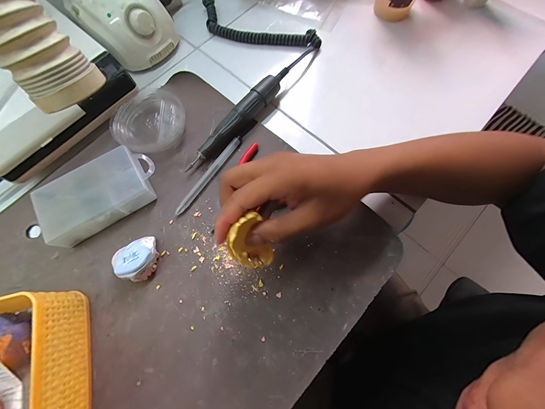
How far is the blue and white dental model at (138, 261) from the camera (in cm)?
27.0
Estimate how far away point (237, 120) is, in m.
0.314
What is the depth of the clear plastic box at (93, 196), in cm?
29.2
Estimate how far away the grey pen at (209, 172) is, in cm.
30.9
